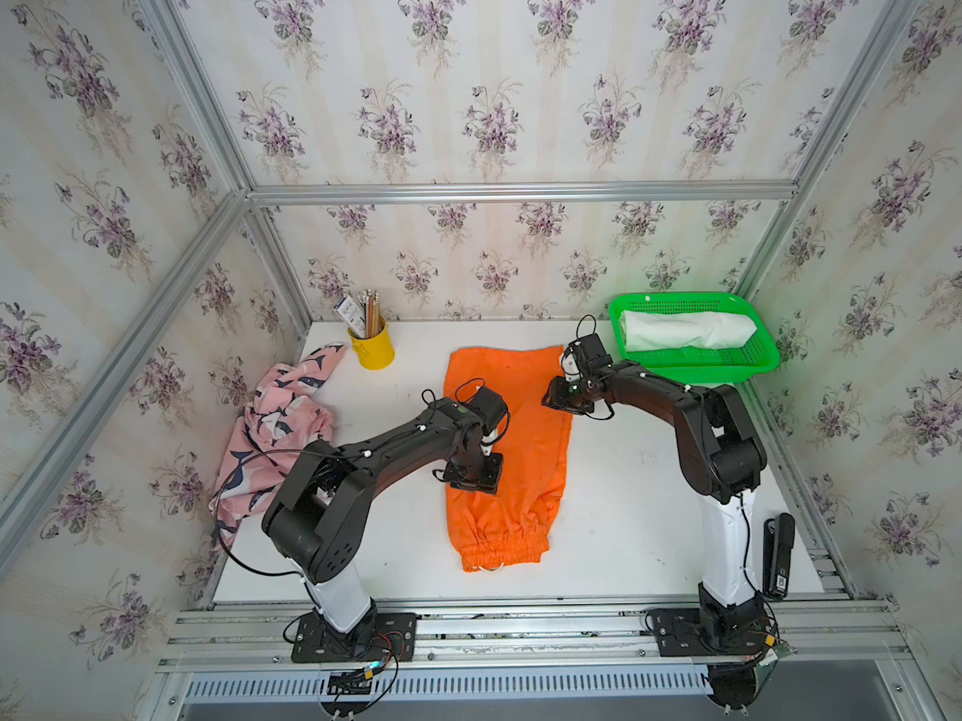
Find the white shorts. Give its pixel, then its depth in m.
(639, 330), 1.127 m
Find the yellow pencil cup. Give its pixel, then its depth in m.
(376, 352), 1.065 m
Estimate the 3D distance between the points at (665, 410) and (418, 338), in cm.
74.7
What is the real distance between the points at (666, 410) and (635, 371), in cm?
12.7
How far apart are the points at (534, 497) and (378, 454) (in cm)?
44.9
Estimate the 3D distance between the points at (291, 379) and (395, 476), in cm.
59.0
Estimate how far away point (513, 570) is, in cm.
81.2
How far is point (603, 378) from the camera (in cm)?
77.7
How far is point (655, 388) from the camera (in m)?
0.660
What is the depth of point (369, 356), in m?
1.063
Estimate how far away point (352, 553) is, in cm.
48.6
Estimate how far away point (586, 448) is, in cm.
98.2
